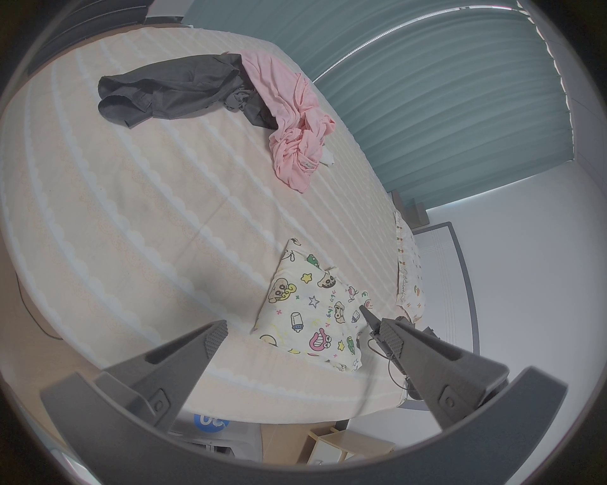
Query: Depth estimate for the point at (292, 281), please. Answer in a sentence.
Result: The point at (292, 281) sits 27.6 centimetres from the camera.
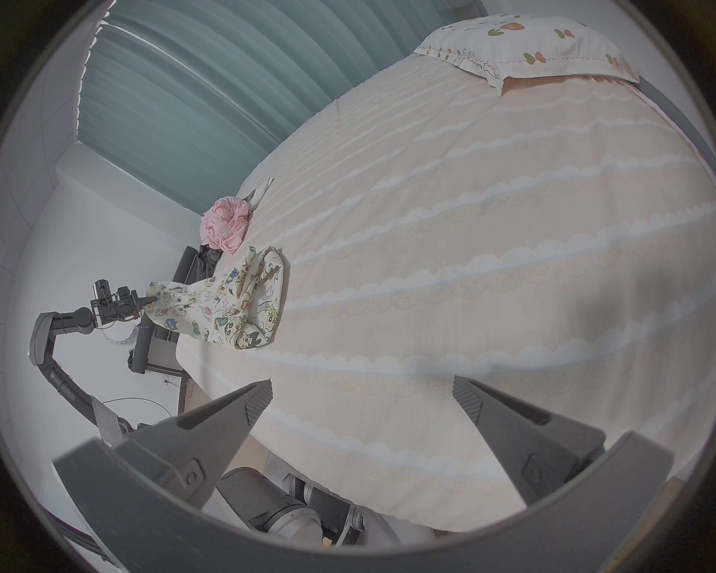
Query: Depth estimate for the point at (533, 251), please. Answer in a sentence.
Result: The point at (533, 251) sits 11.9 centimetres from the camera.
